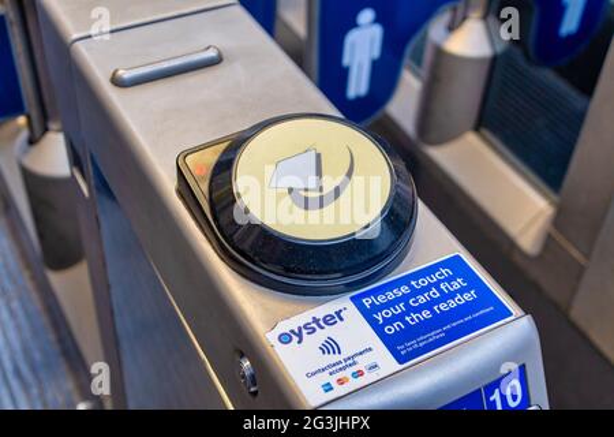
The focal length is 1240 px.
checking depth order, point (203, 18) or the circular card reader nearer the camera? the circular card reader
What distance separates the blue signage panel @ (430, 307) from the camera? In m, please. 0.772 meters
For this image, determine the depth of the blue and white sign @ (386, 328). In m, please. 0.758 meters
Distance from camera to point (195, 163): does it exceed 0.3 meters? yes
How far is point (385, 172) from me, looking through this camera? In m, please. 0.804 meters
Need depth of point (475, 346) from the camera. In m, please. 0.755 meters
